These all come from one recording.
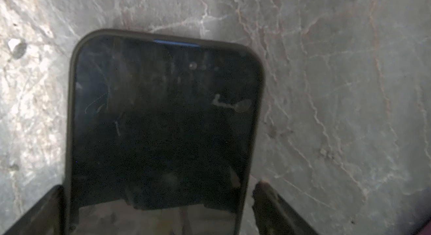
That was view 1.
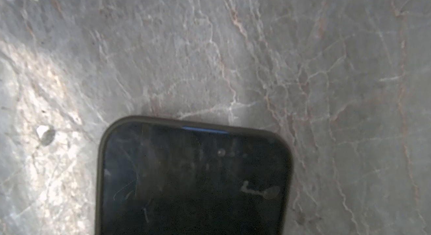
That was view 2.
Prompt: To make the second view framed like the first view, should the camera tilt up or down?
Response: down

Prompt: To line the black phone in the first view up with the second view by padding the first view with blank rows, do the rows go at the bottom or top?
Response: top

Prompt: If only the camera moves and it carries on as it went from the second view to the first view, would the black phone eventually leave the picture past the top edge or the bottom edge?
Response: the top edge

